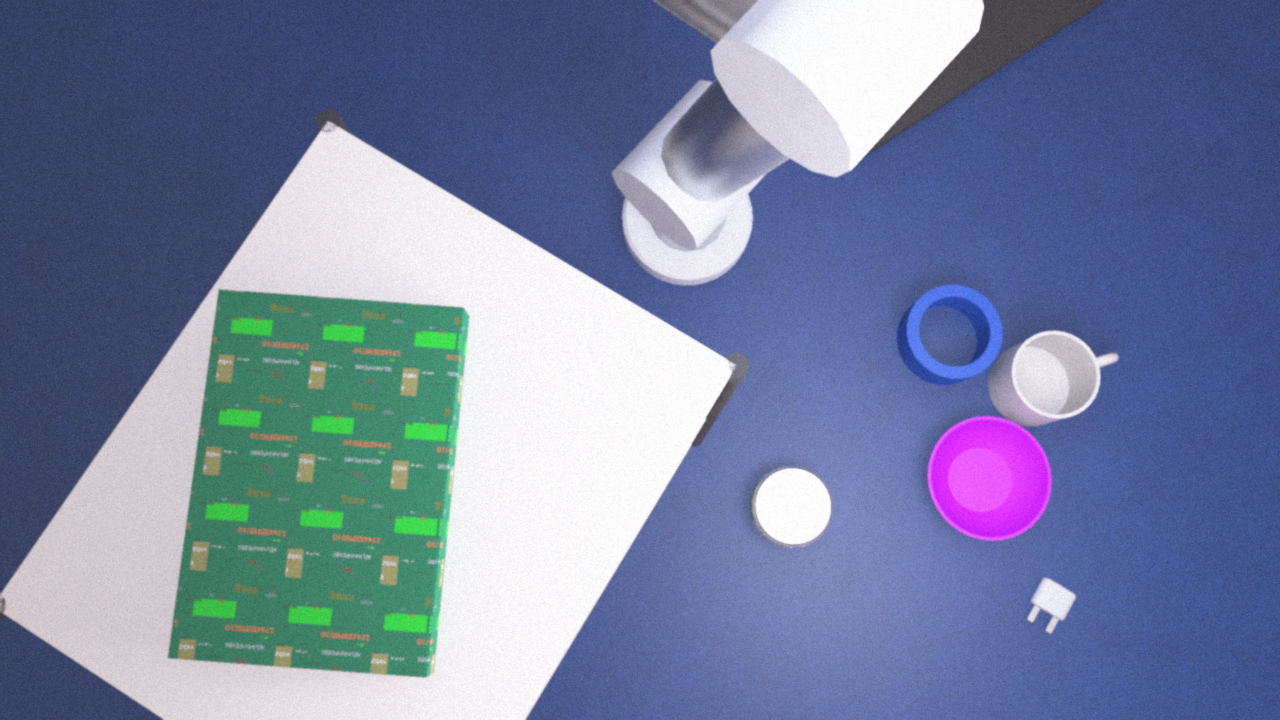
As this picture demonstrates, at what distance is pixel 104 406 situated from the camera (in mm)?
1229

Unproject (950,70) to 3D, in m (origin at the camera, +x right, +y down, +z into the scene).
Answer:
(0.354, -0.330, 1.285)

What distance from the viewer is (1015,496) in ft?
3.969

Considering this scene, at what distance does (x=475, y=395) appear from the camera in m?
0.726

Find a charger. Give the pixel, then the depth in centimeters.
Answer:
(1051, 602), 118.5 centimeters

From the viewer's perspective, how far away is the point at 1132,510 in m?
1.216

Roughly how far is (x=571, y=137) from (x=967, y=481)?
581mm

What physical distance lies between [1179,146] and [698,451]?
2.137ft

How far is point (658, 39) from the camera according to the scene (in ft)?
4.271

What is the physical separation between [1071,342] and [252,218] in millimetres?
900

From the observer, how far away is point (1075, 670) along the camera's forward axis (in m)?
1.189

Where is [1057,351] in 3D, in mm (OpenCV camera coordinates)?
(452, -9, 1222)

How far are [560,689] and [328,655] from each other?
0.547m

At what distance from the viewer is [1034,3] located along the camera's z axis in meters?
1.299

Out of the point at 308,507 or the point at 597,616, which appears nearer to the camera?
the point at 308,507

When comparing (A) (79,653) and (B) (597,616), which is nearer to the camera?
(A) (79,653)

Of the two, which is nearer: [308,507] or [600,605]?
[308,507]

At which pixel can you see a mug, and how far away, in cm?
[1045, 378], 123.5 cm

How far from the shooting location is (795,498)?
1182 mm
